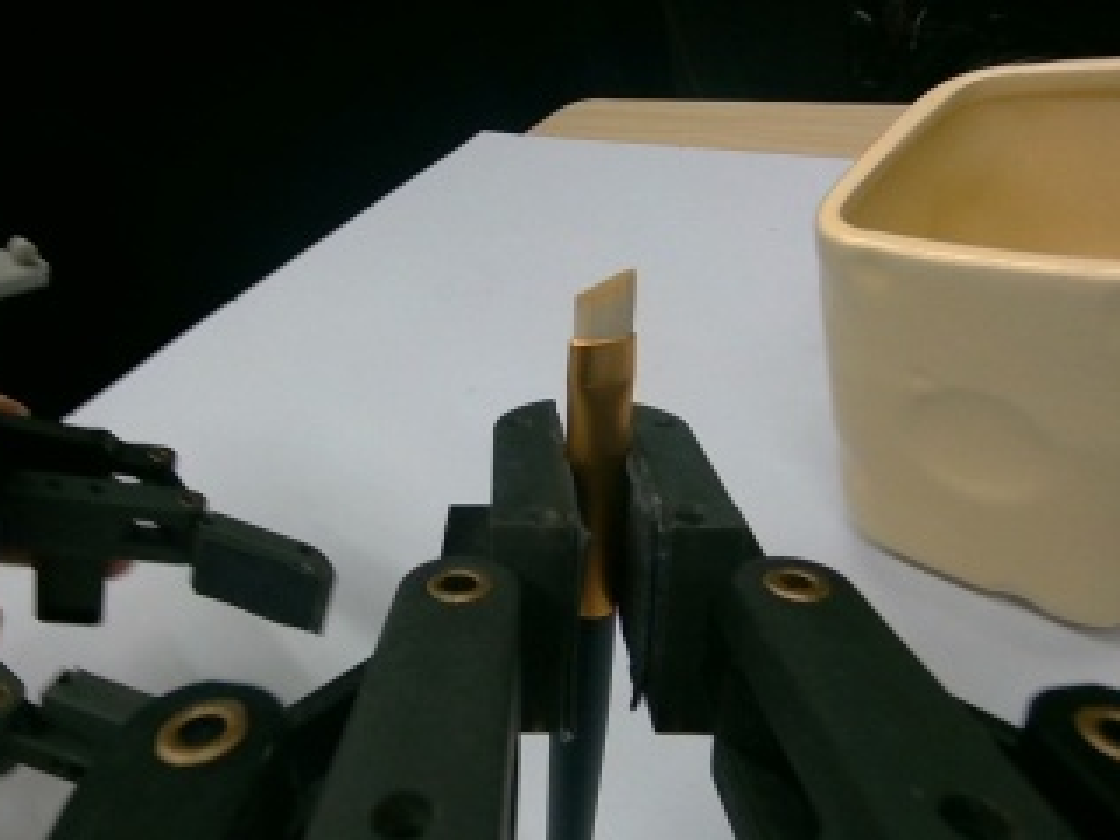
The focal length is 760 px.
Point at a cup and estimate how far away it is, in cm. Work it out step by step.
Location: (1037, 225)
Edges: (1039, 64), (1039, 607)
Size in the image = 607 - 64 = 543 px
Actual size: about 13.3 cm
Depth = focal length * actual size / size in the image = 760 * 13.3 / 543 = 18.6 cm
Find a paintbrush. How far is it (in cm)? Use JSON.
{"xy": [600, 351], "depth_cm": 9.0}
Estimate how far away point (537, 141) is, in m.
0.564
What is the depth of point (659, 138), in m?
0.544
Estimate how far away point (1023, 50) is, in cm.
170.6
